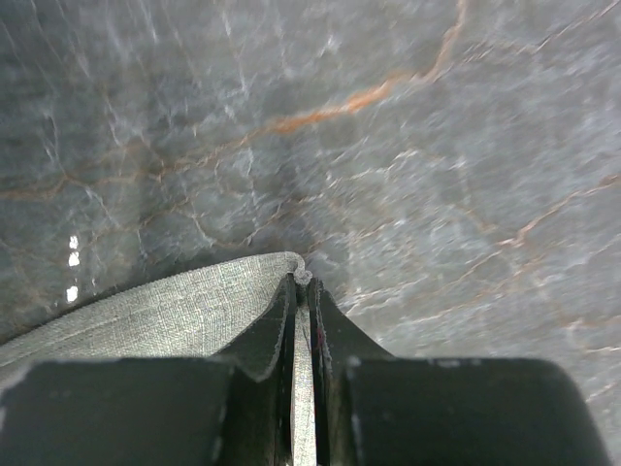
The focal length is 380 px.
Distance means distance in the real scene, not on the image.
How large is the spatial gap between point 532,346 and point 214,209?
18.8cm

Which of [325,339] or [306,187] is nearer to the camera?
[325,339]

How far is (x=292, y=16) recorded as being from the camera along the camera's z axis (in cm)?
15.1

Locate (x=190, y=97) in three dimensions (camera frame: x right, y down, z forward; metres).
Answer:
(-0.046, -0.054, 0.148)

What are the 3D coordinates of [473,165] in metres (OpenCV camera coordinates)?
(0.079, -0.033, 0.181)

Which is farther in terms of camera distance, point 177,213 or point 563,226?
point 563,226

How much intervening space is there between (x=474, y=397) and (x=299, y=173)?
0.455 ft

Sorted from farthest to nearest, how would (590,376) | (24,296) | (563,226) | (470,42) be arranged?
(590,376)
(563,226)
(470,42)
(24,296)

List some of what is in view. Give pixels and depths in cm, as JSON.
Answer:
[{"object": "cloth", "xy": [166, 311], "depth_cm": 15.6}]

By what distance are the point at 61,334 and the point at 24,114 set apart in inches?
3.35

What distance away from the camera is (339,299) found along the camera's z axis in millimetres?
179

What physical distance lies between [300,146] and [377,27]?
0.196 ft

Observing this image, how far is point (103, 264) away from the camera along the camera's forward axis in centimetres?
15.3

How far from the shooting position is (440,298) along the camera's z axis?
0.191 meters

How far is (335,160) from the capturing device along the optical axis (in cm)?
16.6

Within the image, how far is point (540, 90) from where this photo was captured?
0.596 ft

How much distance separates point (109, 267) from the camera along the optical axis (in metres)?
0.153

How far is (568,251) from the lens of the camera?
0.669 feet
